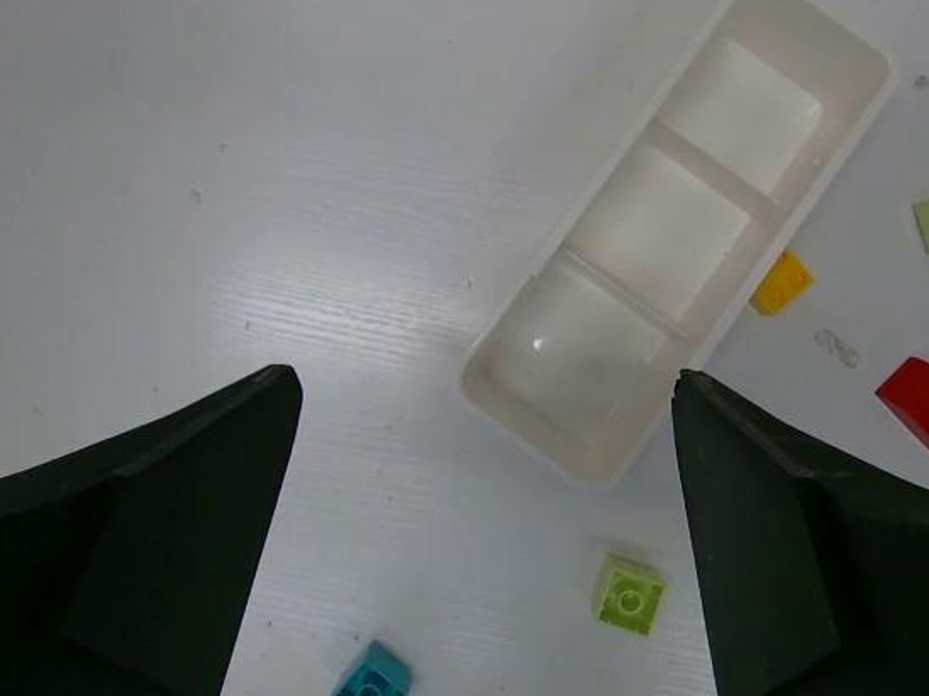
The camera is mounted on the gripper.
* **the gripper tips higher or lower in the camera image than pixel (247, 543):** higher
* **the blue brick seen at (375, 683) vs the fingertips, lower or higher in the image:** lower
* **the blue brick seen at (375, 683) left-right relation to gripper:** left
